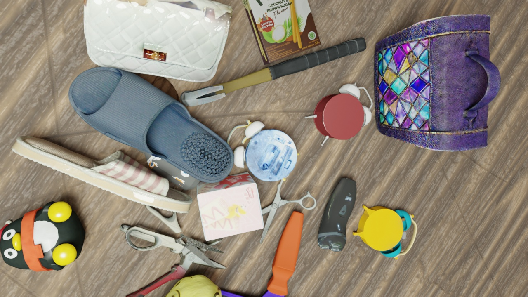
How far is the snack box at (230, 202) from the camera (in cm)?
62.5
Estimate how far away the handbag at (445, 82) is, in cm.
64.5
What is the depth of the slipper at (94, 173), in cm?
56.4
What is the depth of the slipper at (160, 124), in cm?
55.3
